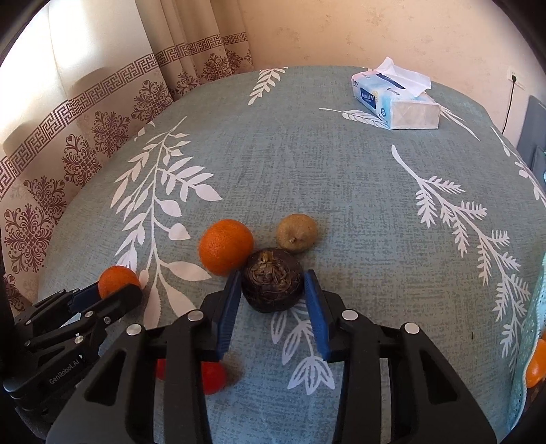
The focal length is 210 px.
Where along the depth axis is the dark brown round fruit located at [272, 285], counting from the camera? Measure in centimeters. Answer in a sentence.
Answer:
I'd say 10.8 cm.
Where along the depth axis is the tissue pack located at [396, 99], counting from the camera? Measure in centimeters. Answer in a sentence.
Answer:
I'd say 18.3 cm.
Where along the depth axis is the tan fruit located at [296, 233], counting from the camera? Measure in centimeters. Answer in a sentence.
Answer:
I'd say 13.5 cm.
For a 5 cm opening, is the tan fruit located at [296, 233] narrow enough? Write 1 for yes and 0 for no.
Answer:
1
